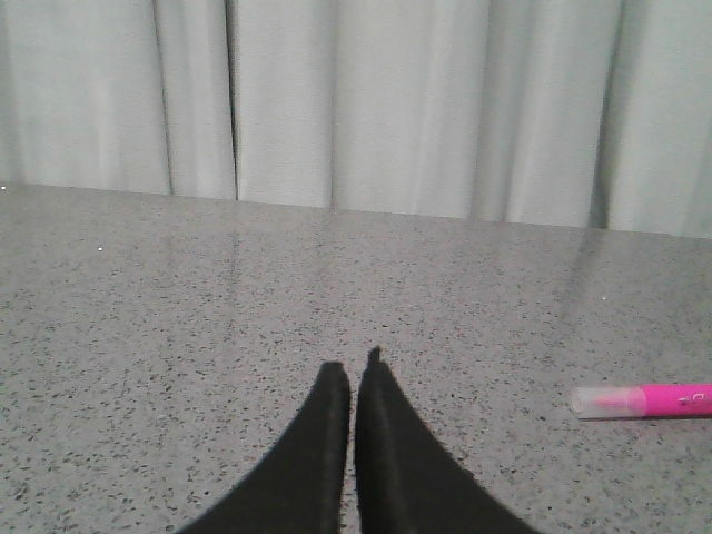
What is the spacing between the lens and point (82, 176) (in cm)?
62.1

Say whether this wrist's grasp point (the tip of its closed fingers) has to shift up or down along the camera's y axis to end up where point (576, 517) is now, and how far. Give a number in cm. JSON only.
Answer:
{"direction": "down", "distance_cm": 7.6}

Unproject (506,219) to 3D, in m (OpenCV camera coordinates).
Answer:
(0.172, -0.029, 0.630)

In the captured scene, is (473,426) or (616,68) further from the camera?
(616,68)

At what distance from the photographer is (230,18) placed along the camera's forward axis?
565 mm

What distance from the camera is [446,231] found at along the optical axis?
0.56 meters

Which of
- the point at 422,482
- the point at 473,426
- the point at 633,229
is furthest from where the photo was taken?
the point at 633,229

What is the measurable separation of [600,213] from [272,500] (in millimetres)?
644

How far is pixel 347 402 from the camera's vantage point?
94 mm

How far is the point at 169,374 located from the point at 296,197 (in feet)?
1.12

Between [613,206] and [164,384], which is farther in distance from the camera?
[613,206]

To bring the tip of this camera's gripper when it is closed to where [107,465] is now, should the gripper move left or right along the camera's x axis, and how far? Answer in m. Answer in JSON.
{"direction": "left", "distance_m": 0.104}

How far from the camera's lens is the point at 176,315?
357 mm

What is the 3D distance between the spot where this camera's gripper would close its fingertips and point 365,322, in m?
0.25

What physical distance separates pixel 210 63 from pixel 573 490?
50.5cm

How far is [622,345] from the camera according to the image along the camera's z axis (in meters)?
0.36

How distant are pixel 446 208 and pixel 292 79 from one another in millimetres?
217

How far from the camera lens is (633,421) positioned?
0.935 feet

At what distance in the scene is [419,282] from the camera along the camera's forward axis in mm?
434

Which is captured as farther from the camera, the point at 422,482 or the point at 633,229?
the point at 633,229

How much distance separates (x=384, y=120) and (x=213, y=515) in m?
0.57

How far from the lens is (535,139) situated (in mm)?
587

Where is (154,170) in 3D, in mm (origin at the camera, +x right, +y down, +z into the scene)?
(-224, -82, 608)

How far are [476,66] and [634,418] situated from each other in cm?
38.7

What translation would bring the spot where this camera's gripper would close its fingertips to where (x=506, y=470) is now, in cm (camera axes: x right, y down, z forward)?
(6.6, 6.6, 12.7)

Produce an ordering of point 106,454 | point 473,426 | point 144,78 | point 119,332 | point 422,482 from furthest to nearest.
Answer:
point 144,78
point 119,332
point 473,426
point 106,454
point 422,482

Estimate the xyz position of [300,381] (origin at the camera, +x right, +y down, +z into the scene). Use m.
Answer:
(-0.030, 0.073, 0.296)
